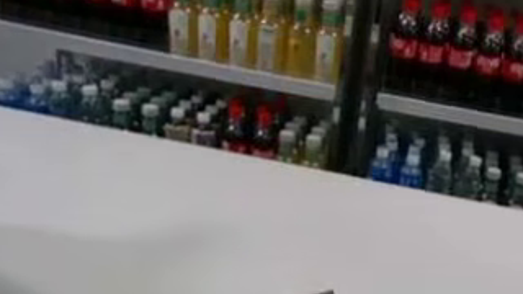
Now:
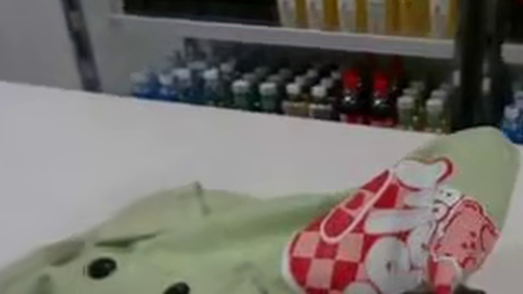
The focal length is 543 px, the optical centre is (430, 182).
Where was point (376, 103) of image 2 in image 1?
[259, 134]
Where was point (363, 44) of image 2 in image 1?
[250, 79]
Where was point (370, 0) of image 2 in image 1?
[261, 40]
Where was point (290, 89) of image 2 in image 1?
[174, 112]
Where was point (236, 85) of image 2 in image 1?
[116, 103]
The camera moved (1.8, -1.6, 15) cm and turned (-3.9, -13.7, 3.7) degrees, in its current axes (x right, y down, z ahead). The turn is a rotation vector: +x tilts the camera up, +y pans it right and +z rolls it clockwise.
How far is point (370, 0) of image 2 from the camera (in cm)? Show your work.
Match in image 1: (261, 40)
Lens distortion: small
Without the rotation = (261, 40) rotated by (3.9, 13.7, -3.7) degrees = (384, 14)
Shift in x = 384 − 370 = 14 px
Pixels from centre = 384 − 430 = -46 px
Depth = (focal length × move right − pixels from centre × move ahead) / shift = (543 × 1.8 − (-46) × 15) / 14 = (977.4 − (-690)) / 14 = 1667.4 / 14 = 119.1 cm
